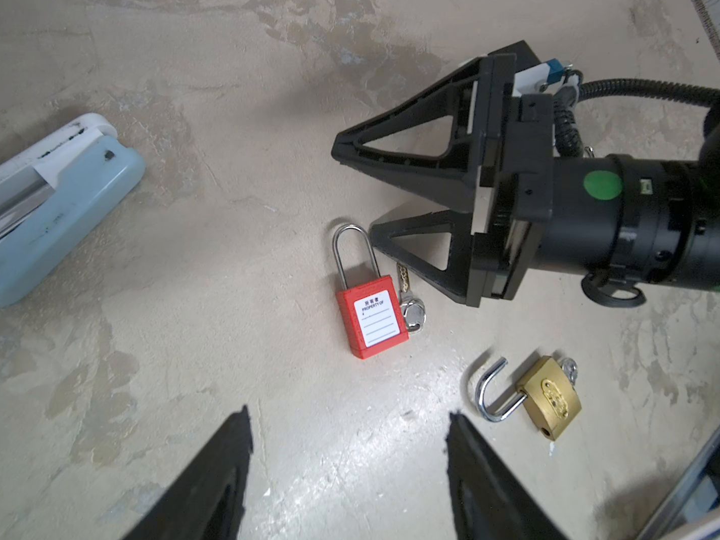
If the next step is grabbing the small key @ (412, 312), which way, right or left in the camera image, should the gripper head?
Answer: right
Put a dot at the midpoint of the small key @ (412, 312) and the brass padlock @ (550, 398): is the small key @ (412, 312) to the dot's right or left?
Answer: left
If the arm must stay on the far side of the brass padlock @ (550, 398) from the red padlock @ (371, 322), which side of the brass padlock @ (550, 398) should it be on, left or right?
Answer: right
